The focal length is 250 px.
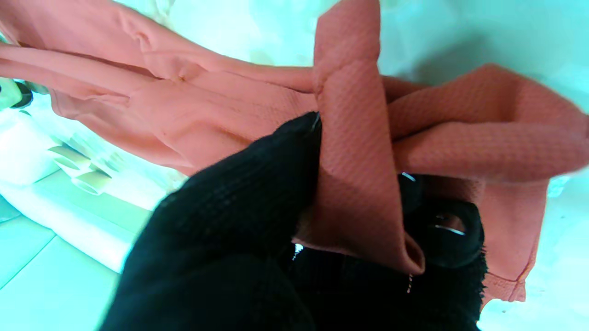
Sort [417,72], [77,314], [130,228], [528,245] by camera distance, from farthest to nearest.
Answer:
[130,228], [77,314], [528,245], [417,72]

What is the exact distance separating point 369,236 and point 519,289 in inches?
5.49

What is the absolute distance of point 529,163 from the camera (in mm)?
71

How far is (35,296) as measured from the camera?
1.584 feet

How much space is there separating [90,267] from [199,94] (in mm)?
585

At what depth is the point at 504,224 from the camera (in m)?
0.13

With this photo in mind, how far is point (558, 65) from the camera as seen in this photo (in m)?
0.07

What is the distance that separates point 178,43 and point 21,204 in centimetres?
81.3

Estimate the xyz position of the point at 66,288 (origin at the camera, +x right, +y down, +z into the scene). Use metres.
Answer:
(-0.466, 0.238, 0.497)

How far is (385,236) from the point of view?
0.08 meters

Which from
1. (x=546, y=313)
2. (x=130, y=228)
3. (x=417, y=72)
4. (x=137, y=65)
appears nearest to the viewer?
(x=417, y=72)

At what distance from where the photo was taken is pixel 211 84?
164 millimetres

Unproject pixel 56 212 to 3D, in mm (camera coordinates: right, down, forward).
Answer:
(-594, 106, 611)

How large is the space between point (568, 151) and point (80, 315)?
68.0cm

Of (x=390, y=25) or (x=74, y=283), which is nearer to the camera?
(x=390, y=25)

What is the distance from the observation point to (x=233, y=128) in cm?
16.2

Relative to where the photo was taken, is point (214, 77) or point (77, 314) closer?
point (214, 77)

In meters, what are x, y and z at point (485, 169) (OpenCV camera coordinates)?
(0.057, 0.000, 0.076)

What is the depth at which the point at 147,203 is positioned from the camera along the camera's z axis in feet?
1.96

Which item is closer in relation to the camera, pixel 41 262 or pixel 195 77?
pixel 195 77

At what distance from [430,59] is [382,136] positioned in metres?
0.04

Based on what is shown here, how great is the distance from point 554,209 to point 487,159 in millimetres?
68

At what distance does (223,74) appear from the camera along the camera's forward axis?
0.16 metres
